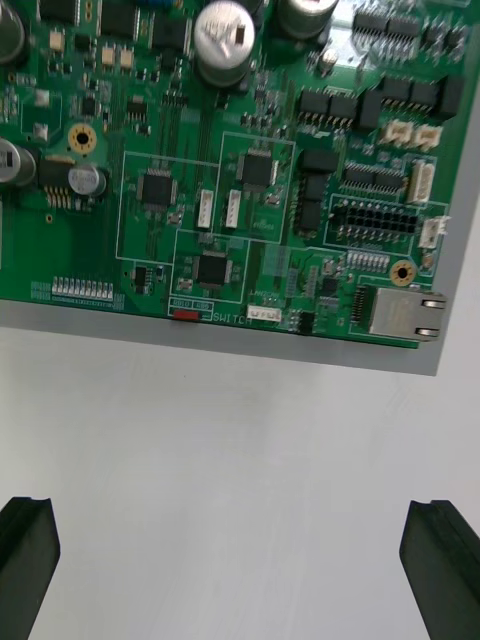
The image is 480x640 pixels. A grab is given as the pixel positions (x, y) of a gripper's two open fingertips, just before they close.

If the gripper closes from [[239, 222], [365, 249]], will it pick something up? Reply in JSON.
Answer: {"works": false, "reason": "slips"}

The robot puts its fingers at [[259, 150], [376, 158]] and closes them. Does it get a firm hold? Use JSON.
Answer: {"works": true}

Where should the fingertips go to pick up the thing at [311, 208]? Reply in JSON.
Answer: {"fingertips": [[254, 157], [377, 178]]}

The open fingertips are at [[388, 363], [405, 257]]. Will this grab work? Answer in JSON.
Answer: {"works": true}

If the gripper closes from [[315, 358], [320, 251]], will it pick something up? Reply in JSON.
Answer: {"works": false, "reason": "misses"}

